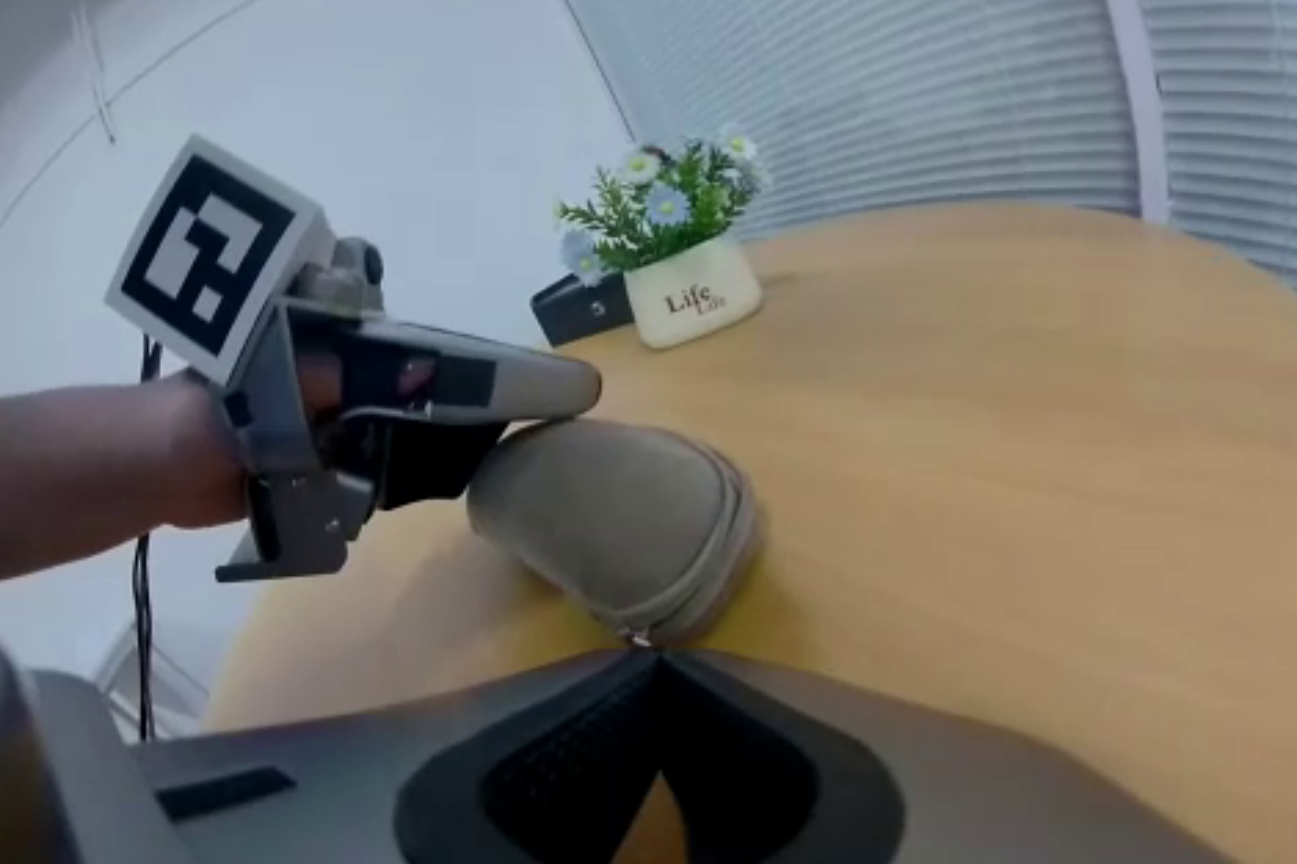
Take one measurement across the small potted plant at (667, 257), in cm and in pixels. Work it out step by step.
Actual size ≈ 17.1 cm
Opposite edges: (658, 147), (674, 343)
Size in pixels = √((674 - 658)² + (343 - 147)²) = 197 px
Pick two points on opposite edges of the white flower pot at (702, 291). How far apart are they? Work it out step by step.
Actual size ≈ 11.8 cm
Opposite edges: (635, 315), (753, 269)
Size in pixels = √((753 - 635)² + (315 - 269)²) = 127 px
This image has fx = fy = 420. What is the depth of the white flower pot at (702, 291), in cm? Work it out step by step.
Depth = focal length · actual size / size in pixels = 420 · 11.8 / 127 = 39.0 cm
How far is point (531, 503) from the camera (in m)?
0.153
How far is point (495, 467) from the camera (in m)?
0.178
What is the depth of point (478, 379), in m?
0.154
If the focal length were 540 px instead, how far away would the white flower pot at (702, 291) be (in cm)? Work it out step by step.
Depth = focal length · actual size / size in pixels = 540 · 11.8 / 127 = 50.2 cm
